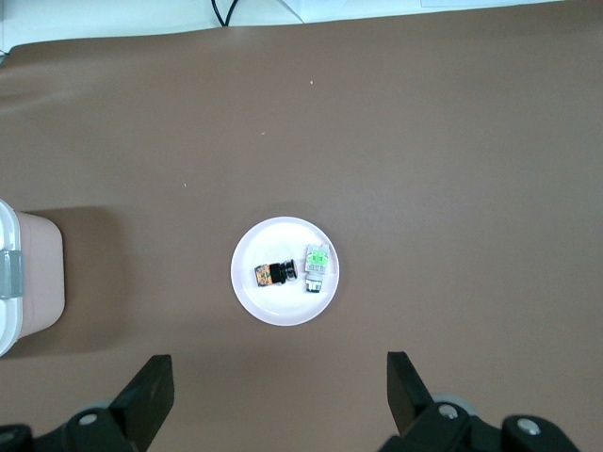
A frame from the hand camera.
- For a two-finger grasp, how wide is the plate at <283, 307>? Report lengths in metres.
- 0.183 metres
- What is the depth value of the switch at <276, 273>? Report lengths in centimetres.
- 60.7 centimetres
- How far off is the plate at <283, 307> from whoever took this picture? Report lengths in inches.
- 24.8 inches
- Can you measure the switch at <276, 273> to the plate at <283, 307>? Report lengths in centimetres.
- 6.6 centimetres
